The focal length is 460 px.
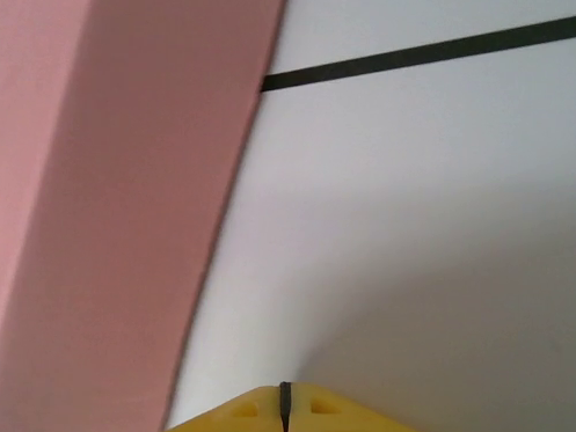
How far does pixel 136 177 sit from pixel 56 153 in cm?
1.6

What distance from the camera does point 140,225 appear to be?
0.310ft

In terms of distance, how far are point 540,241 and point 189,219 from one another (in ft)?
0.230

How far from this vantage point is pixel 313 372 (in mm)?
94

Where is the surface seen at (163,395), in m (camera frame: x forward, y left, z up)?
(0.109, 0.030, -0.044)

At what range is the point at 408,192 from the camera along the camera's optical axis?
3.54 inches

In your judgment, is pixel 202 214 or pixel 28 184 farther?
pixel 202 214

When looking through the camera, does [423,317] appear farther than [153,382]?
No

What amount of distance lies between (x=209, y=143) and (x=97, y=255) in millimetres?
34

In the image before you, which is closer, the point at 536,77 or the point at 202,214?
the point at 536,77

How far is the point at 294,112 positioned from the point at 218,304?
0.156 feet

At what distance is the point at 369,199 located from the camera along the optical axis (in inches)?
3.67

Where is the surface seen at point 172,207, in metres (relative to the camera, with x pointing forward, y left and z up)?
(0.099, 0.025, 0.002)

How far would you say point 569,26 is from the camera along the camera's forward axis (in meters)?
0.081

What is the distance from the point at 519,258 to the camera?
79 mm

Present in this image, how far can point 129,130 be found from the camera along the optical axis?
0.088 metres

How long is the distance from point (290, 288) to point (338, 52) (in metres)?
0.052

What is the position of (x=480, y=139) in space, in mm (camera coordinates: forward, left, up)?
(85, -35, 14)

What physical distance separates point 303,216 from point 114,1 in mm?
54

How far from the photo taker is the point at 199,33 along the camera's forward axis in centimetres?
9.5

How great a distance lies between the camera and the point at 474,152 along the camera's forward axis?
0.279ft
